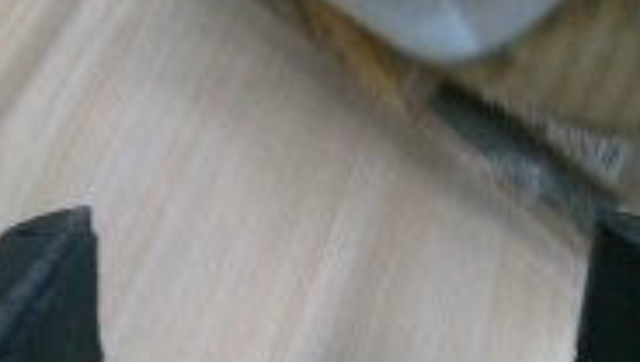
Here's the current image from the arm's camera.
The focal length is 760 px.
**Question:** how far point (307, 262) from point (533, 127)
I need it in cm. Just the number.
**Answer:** 6.1

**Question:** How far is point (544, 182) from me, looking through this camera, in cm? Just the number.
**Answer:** 18.0

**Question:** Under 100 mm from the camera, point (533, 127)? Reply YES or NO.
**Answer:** NO

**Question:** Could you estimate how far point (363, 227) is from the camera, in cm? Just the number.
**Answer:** 18.7

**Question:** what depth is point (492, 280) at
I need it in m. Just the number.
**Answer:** 0.182

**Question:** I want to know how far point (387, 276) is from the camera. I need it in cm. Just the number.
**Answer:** 18.0

